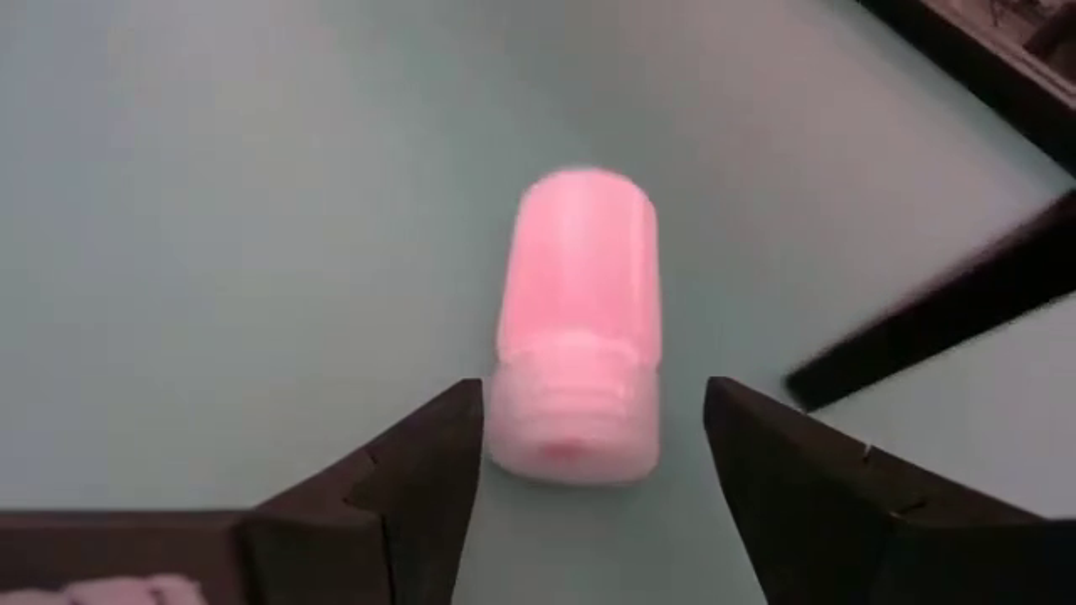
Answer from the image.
How wide must the gripper open to fit around the pink bottle at (x=574, y=397)? Roughly is fine. Answer in a sentence.
=> Edge to edge, the pink bottle at (x=574, y=397) spans 34 mm.
how big is the pink bottle at (x=574, y=397) lengthwise
Roughly is fine. Answer in a sentence.
=> Measured along its longest side, the pink bottle at (x=574, y=397) is about 70 mm.
